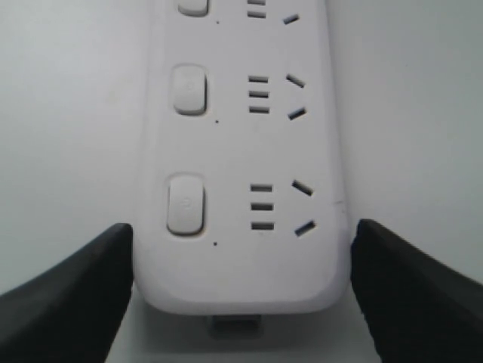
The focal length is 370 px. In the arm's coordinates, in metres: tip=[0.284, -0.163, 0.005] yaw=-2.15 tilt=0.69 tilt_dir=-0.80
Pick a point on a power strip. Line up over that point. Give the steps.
Power strip: at (242, 151)
Going straight down, the gripper lands at: (245, 263)
Offset right in the image ≈ -0.001 m
Offset up in the image ≈ 0.036 m
Image right, in the arm's axes = (cos(yaw), sin(yaw)) = (cos(-2.15), sin(-2.15)) = (-0.547, -0.837)
Image up, in the arm's axes = (-sin(yaw), cos(yaw)) = (0.837, -0.547)
Move = offset right × image right + offset up × image up = -0.001 × (-0.547, -0.837) + 0.036 × (0.837, -0.547) = (0.031, -0.019) m
Goal = tip + move = (0.284, -0.163) + (0.031, -0.019) = (0.315, -0.182) m
Length of the move = √(0.031² + (-0.019)²) = 0.036 m
Already lined up (within 0.02 m)? 0.036 ≥ 0.02, so no
